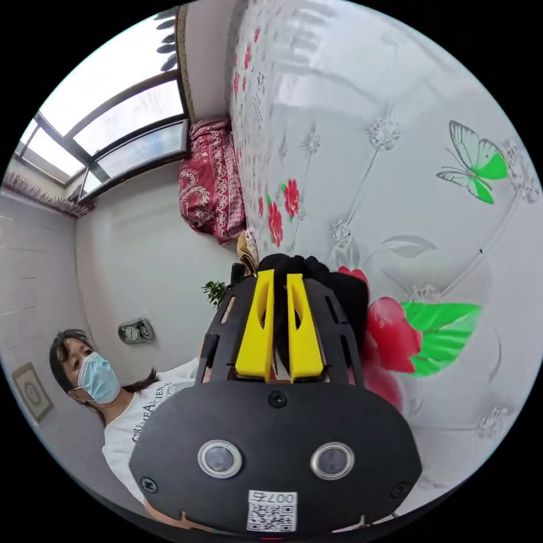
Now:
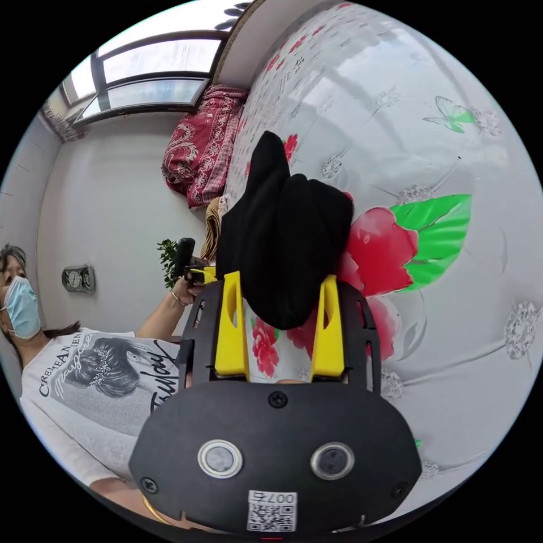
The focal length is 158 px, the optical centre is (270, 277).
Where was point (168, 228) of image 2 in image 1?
[206, 270]
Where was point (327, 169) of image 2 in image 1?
[337, 236]
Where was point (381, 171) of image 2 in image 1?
[391, 255]
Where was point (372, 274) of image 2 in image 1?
[387, 354]
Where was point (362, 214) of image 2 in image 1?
[377, 299]
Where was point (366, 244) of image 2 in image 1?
[381, 327]
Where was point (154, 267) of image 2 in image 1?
[204, 307]
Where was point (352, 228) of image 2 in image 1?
[370, 310]
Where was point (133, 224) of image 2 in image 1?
[173, 272]
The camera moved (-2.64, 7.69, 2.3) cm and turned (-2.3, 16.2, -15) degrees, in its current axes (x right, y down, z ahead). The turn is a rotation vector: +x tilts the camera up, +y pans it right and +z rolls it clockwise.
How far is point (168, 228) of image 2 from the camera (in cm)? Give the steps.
Same point in image 1: (206, 270)
Lens distortion: too large to triangulate
Estimated depth: about 113.3 cm
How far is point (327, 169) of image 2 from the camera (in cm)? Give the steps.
Same point in image 1: (337, 236)
Lens distortion: too large to triangulate
Estimated depth: about 13.4 cm
